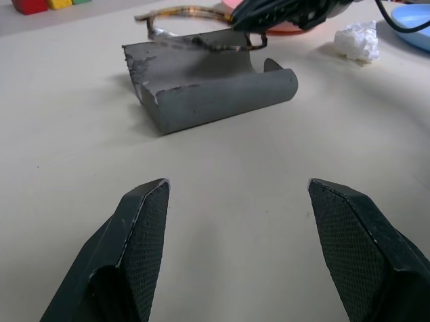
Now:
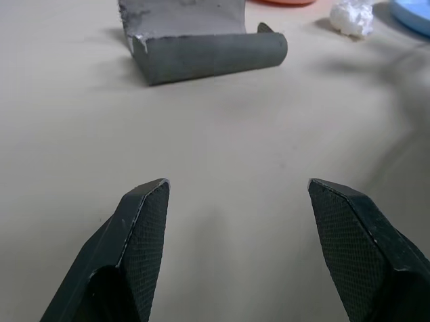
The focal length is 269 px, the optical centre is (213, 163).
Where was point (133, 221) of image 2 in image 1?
on the gripper
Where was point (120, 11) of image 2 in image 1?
[126, 60]
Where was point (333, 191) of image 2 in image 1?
on the gripper
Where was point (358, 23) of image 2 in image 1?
[364, 48]
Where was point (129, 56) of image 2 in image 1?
[137, 103]
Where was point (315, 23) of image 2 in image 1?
[319, 49]
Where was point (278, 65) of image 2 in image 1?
[289, 99]
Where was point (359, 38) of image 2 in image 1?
[366, 62]
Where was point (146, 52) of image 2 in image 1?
[156, 103]
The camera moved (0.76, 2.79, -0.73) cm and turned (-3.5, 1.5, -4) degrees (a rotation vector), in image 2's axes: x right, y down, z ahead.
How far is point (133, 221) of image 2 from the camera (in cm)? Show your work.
Match in image 1: it moves with the camera, so can't triangulate
Depth ≈ 6.6 cm
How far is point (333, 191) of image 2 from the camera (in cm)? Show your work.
Match in image 1: it moves with the camera, so can't triangulate
Depth ≈ 8.4 cm
